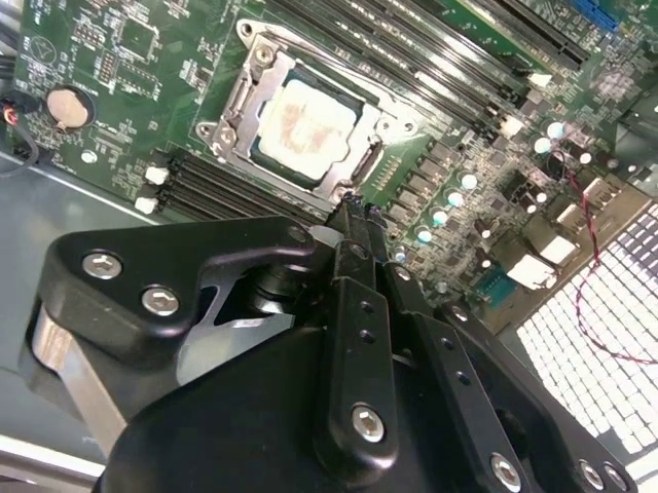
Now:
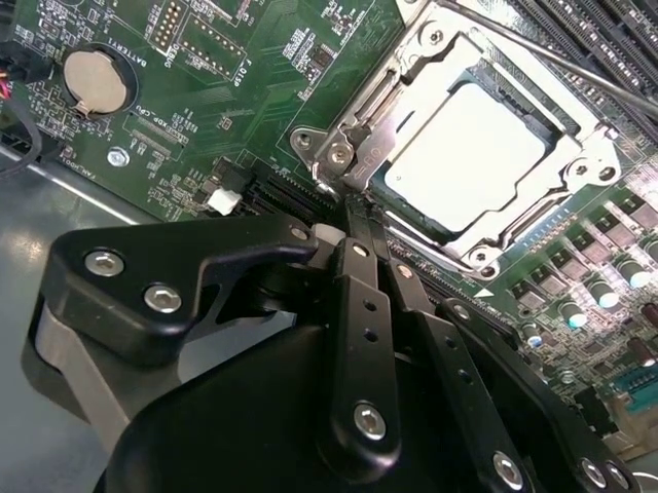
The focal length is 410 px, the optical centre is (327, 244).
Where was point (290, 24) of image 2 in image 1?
[180, 58]
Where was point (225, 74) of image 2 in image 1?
[147, 94]
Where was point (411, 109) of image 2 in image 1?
[263, 100]
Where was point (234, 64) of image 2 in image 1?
[151, 86]
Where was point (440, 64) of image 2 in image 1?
[272, 69]
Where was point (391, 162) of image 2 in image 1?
[260, 136]
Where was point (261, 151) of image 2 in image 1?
[180, 141]
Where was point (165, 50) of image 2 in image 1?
[107, 84]
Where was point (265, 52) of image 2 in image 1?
[168, 77]
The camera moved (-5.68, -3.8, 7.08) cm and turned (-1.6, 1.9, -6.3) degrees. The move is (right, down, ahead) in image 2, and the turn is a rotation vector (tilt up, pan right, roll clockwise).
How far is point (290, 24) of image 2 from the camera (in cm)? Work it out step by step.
In image 1: (180, 58)
Lens distortion: small
With the camera's turn undone = (180, 58) rotated by (1.6, -1.9, 6.3) degrees = (185, 25)
Shift in x = 185 - 290 = -105 px
Pixels from centre = 185 - 327 = -142 px
Depth = (focal length * move right - pixels from centre * move ahead) / shift = (410 * (-5.68) - (-142) * 7.08) / (-105) = (-2328.8 - (-1005.36)) / (-105) = -1323.44 / (-105) = 12.6 cm
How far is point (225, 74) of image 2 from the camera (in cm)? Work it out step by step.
In image 1: (147, 94)
Lens distortion: small
With the camera's turn undone = (147, 94) rotated by (1.6, -1.9, 6.3) degrees = (147, 58)
Shift in x = 147 - 225 = -78 px
Pixels from centre = 147 - 327 = -180 px
Depth = (focal length * move right - pixels from centre * move ahead) / shift = (410 * (-5.68) - (-180) * 7.08) / (-78) = (-2328.8 - (-1274.4)) / (-78) = -1054.4 / (-78) = 13.5 cm
